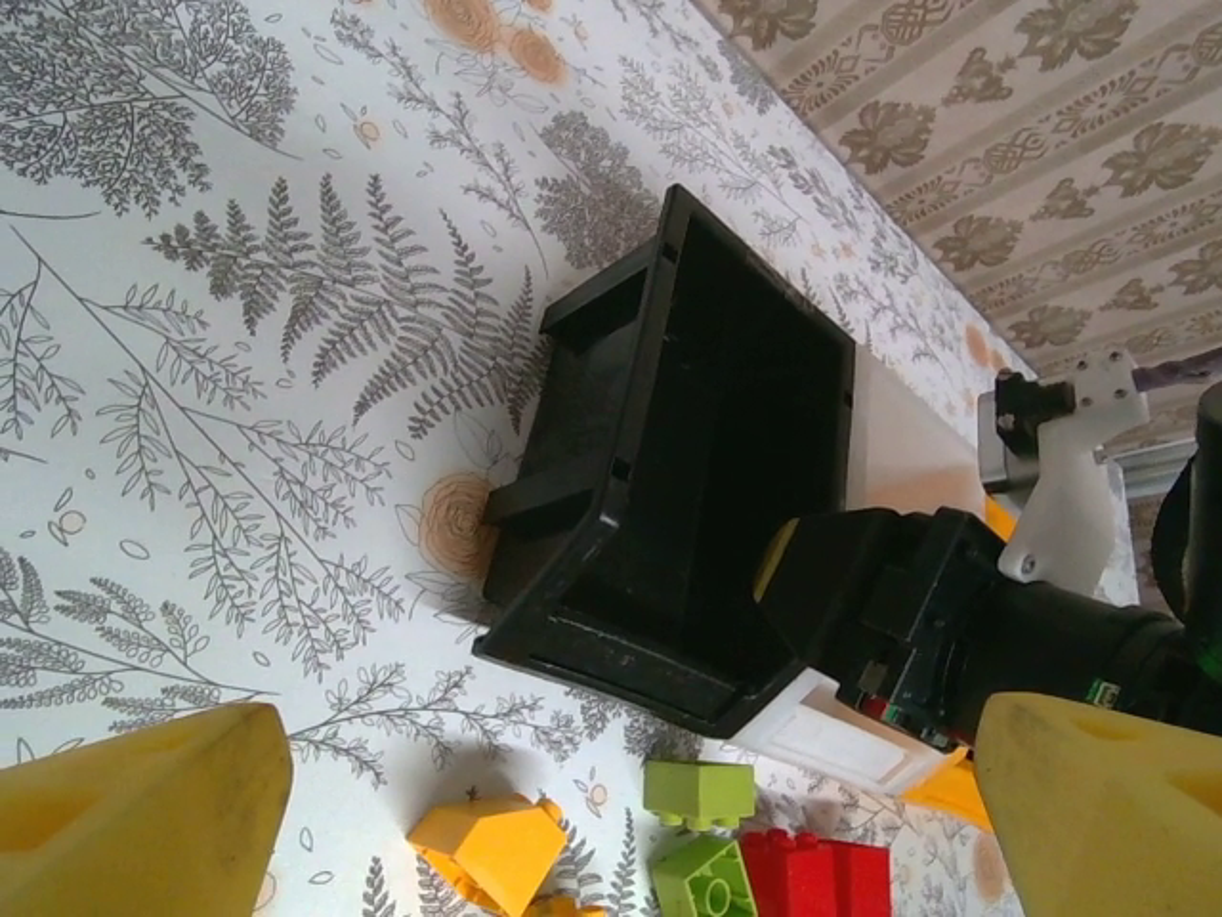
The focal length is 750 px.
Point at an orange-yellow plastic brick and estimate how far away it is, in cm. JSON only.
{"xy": [493, 849], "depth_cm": 22.4}
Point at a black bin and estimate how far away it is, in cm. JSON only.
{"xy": [690, 430], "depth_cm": 36.5}
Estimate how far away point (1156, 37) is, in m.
0.472
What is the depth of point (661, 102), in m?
0.424
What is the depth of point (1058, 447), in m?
0.235
